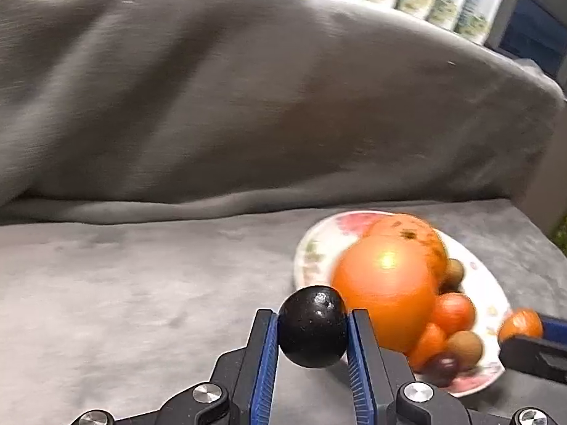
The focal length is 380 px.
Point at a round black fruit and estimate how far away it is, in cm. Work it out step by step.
Position in the image: (313, 326)
Endpoints: (277, 329), (346, 325)
Apparent size = √((346 - 277)² + (329 - 325)²) = 69 px
Physical size ≈ 2.1 cm
Distance = focal length × physical size / apparent size = 380 × 2.1 / 69 = 11.6 cm
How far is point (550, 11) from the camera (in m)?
1.271
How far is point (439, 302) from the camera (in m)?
0.254
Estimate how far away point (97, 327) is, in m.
0.200
